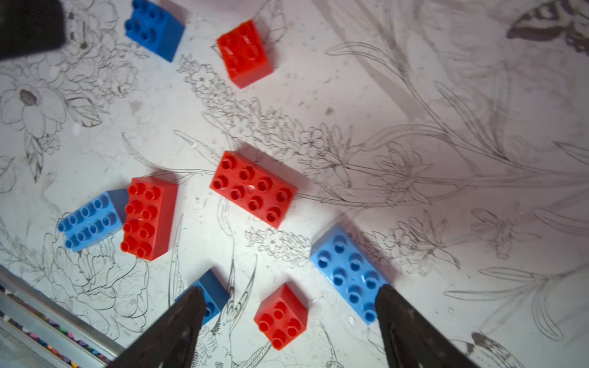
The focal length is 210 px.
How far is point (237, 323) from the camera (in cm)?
19.4
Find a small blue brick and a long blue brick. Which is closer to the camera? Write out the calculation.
Small blue brick: at (212, 292), depth: about 18.0 cm
Long blue brick: at (351, 274), depth: about 15.3 cm
Depths: 15.3 < 18.0
Answer: long blue brick
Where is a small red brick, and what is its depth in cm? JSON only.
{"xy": [282, 315], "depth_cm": 16.4}
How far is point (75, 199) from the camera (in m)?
0.214
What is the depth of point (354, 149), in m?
0.164
